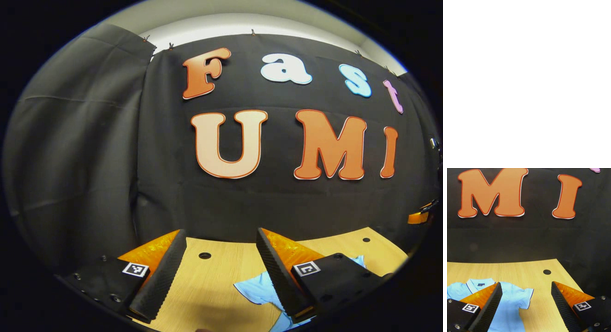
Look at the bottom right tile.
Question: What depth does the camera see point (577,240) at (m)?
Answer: 0.637 metres.

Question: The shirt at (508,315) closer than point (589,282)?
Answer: Yes.

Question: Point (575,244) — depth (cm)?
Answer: 66.2 centimetres.

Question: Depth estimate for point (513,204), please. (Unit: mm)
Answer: 421 millimetres.

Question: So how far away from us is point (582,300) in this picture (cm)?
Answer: 8.4 centimetres.

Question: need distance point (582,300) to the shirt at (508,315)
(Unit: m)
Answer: 0.369 metres.

